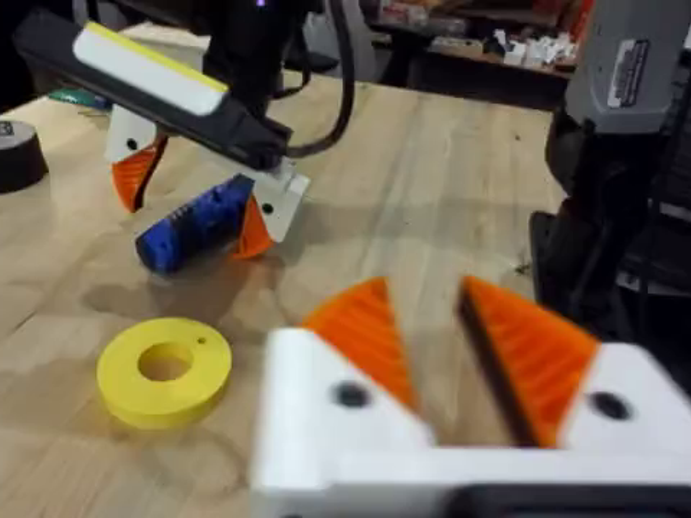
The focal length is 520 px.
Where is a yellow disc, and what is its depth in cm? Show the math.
Location: (166, 359)
Edges: (97, 373), (228, 373)
Size in pixels = 228 - 97 = 131 px
Actual size ≈ 8.6 cm
Depth = focal length · actual size / size in pixels = 520 · 8.6 / 131 = 34.1 cm
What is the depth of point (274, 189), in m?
0.423
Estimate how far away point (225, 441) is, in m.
0.327
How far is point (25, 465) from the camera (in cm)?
30.5
